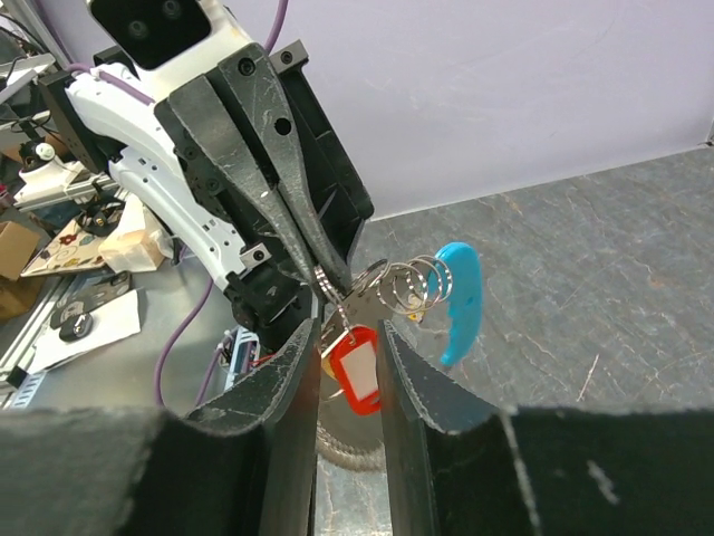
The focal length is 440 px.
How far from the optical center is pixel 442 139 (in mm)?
768

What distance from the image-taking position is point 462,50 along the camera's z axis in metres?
0.671

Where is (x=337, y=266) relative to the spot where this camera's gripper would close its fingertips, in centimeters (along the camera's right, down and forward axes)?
(-0.5, -2.2, 1.8)

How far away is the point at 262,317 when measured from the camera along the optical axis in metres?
0.523

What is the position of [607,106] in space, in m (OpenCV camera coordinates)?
(0.428, -0.275, 0.733)

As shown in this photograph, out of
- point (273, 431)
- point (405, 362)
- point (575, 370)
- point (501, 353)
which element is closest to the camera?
point (273, 431)

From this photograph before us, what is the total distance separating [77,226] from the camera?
3.331ft

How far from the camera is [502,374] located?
50.6 cm

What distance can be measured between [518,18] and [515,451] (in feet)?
2.474

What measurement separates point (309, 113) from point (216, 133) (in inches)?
2.10

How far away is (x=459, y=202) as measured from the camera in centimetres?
76.4

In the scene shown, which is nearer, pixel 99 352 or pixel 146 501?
pixel 146 501

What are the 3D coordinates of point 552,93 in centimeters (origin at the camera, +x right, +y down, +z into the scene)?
(32.7, -29.1, 71.7)

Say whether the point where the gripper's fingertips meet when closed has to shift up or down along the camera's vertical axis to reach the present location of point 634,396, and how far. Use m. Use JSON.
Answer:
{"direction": "down", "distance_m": 0.112}

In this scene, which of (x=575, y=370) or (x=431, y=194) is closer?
(x=575, y=370)

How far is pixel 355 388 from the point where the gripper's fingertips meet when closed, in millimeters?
33

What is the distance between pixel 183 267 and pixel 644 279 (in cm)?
75.3

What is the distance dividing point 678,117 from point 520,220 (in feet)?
1.171

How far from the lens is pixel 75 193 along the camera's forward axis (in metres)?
1.242

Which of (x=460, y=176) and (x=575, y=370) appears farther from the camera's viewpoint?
(x=460, y=176)

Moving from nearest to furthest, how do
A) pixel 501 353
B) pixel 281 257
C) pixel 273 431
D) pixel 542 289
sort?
pixel 273 431 → pixel 281 257 → pixel 501 353 → pixel 542 289

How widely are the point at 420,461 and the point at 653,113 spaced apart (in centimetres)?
89.3

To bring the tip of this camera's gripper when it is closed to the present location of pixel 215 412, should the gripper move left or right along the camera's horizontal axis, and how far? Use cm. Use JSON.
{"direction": "left", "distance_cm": 2.2}

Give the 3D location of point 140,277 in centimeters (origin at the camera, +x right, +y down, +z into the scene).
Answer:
(-42.0, 1.7, 84.8)

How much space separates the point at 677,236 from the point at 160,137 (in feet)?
2.120

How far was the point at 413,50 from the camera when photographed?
2.198 feet

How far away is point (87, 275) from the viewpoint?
2.982 feet
